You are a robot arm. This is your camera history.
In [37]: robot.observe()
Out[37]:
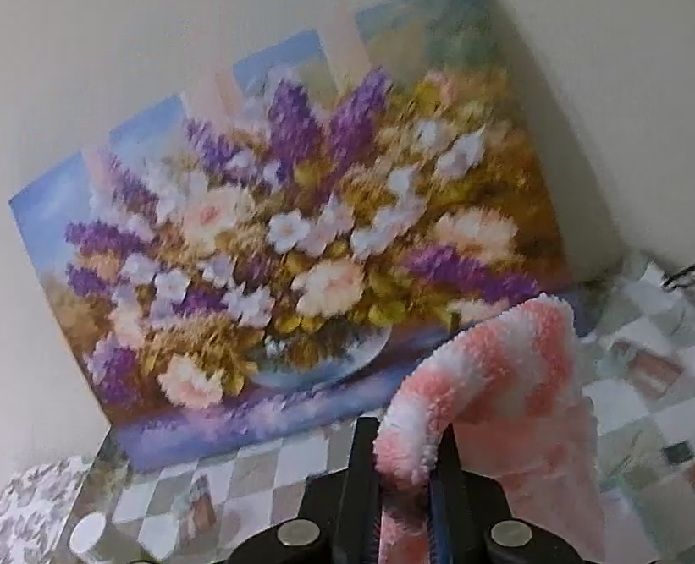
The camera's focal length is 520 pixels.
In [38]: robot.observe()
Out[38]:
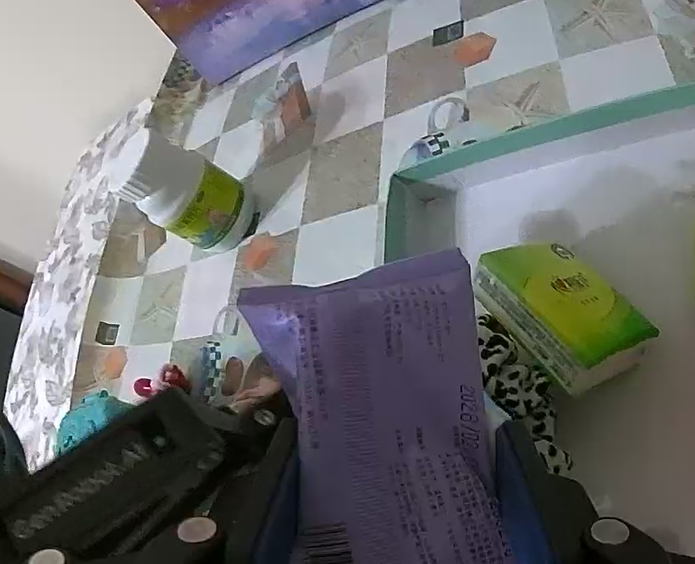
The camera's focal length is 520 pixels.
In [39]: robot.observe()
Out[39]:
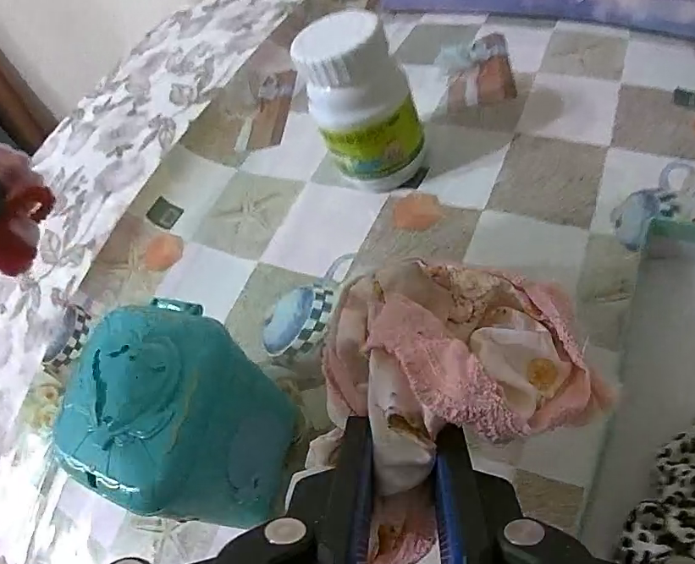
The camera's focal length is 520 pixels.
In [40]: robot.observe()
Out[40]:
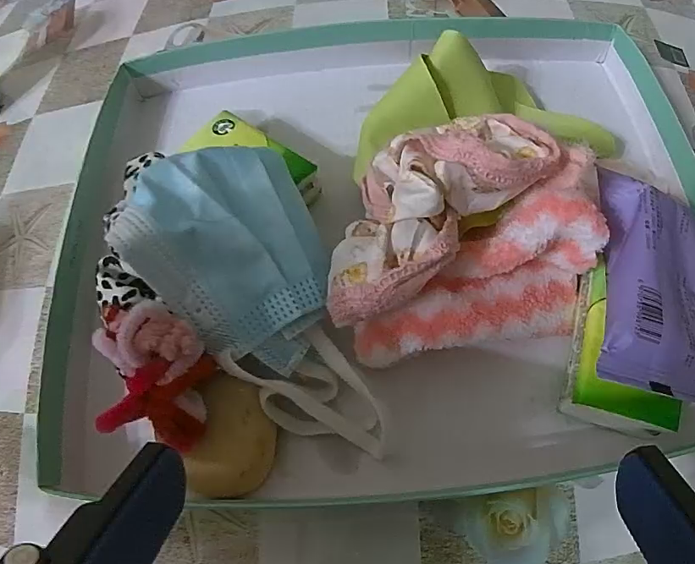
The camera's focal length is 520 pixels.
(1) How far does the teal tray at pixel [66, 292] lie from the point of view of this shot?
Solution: Roughly 21.0 centimeters.
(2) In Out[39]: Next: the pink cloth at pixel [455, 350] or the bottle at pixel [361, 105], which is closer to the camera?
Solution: The pink cloth.
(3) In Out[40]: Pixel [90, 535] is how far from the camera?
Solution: Roughly 7.3 centimeters.
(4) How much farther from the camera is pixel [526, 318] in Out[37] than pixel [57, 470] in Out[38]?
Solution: 3.5 centimeters.
